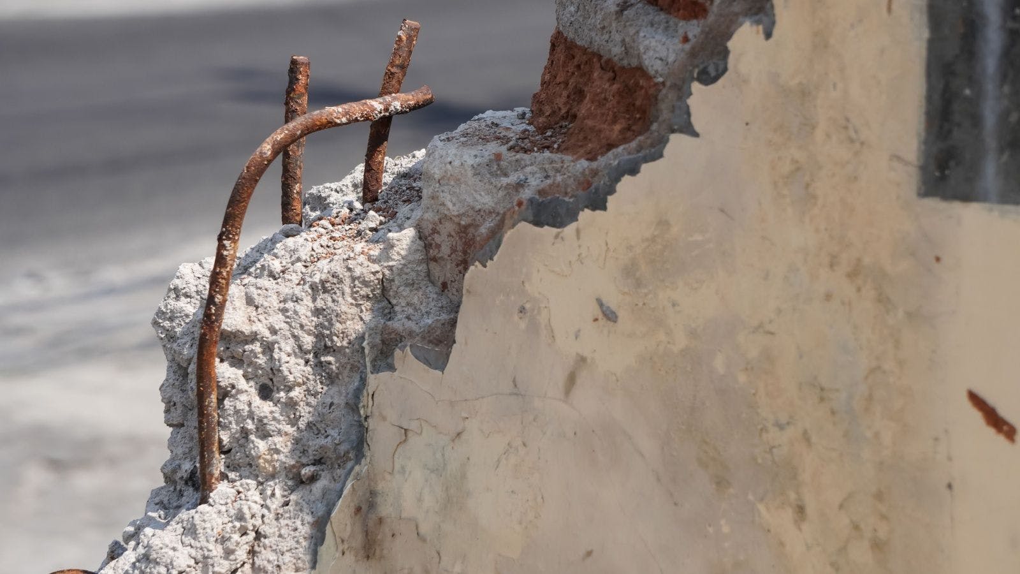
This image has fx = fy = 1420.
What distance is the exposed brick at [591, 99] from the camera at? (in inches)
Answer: about 30.0 inches
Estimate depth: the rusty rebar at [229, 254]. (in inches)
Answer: about 30.0 inches
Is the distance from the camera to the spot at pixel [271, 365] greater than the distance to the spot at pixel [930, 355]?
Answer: yes
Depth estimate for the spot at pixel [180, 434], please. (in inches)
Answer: about 32.9 inches
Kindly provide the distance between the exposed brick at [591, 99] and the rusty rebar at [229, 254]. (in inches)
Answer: about 8.3 inches
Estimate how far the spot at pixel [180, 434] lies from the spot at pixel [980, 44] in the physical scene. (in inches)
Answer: about 19.7 inches
